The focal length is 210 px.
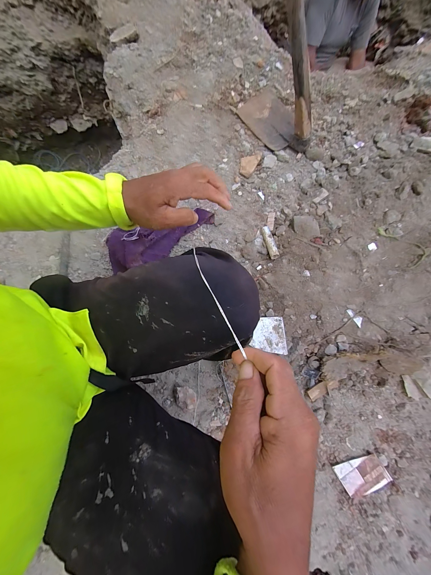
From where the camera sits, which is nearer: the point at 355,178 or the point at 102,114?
the point at 355,178

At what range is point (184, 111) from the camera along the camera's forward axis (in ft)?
2.435

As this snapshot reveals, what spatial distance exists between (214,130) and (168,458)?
35.21 inches

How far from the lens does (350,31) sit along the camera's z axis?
1.099m

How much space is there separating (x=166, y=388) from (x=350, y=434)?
19.80 inches

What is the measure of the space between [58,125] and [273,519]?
2025 mm

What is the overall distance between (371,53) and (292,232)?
157.6cm

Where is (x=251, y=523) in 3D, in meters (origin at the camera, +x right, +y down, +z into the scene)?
(0.022, 0.144, 0.128)

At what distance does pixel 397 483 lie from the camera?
1.732 ft

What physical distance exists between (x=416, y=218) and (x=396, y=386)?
1.619ft

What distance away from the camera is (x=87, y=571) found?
20.1 centimetres

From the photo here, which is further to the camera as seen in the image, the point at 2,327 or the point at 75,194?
the point at 75,194

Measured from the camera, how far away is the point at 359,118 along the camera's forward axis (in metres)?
0.728

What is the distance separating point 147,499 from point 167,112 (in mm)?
987

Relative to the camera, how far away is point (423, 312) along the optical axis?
0.590 meters

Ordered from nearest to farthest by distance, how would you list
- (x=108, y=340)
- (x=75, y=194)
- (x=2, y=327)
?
(x=2, y=327), (x=75, y=194), (x=108, y=340)

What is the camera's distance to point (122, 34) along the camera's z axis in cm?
80.0

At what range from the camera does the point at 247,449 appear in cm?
14.1

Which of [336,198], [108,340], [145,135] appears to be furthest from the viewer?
[145,135]

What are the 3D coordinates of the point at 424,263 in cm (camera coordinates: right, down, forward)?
(59.5, -6.9, 59.9)

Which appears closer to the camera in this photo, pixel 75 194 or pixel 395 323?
pixel 75 194

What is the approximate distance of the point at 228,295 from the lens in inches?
9.55

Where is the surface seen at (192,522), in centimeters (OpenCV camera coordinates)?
(-2.1, 21.9, 19.6)
